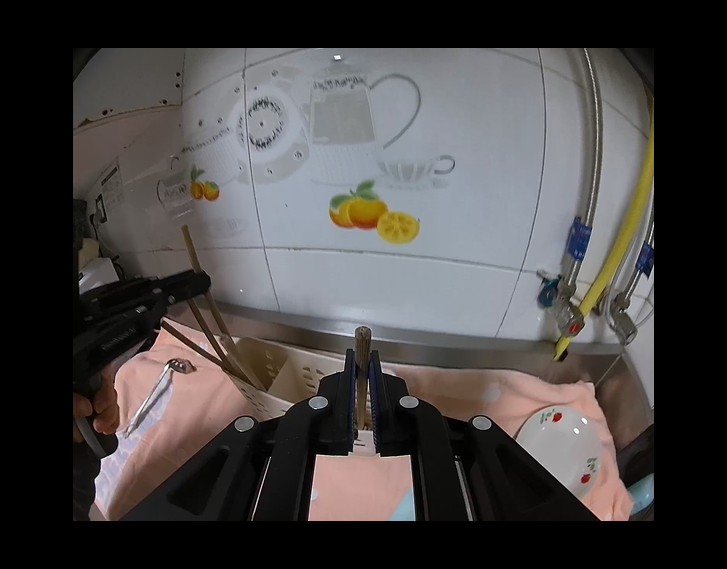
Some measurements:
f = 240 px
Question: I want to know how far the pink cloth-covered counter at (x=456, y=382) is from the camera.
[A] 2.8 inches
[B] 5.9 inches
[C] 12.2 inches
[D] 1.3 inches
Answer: [C] 12.2 inches

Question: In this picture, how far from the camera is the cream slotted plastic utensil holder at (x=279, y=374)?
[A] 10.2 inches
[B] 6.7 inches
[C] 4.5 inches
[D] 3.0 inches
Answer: [A] 10.2 inches

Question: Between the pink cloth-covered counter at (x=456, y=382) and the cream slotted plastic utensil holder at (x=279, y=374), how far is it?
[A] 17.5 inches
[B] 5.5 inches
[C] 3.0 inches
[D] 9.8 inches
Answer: [D] 9.8 inches

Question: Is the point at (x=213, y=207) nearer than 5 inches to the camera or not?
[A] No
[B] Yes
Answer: [A] No

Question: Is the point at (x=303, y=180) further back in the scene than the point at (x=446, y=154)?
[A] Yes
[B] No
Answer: [A] Yes

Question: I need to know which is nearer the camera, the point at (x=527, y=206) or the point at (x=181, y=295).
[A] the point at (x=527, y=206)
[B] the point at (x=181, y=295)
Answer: [B] the point at (x=181, y=295)

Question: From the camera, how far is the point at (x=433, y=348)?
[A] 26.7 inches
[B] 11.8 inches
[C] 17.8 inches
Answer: [B] 11.8 inches

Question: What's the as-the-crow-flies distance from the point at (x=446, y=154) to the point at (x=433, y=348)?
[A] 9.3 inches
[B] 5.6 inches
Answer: [A] 9.3 inches

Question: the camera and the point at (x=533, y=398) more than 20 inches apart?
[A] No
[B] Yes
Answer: [A] No

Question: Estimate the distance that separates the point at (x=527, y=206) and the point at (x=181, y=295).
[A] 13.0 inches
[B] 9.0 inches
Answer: [A] 13.0 inches

